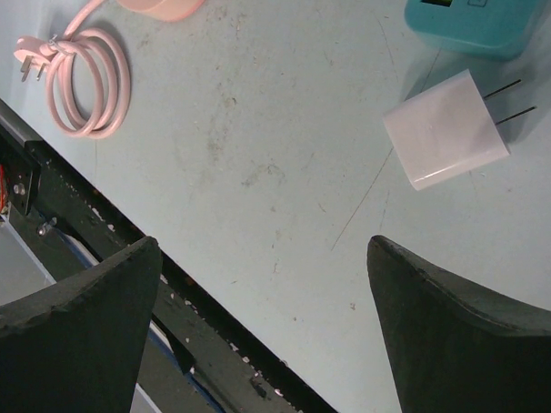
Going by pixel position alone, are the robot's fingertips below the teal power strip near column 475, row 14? yes
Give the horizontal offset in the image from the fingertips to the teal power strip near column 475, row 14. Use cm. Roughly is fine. right 9 cm
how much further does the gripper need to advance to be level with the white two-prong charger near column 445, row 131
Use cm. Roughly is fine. approximately 5 cm
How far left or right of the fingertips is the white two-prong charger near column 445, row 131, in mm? right 81 mm
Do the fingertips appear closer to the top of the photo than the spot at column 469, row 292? yes
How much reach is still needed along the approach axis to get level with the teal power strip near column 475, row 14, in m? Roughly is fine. approximately 0.08 m
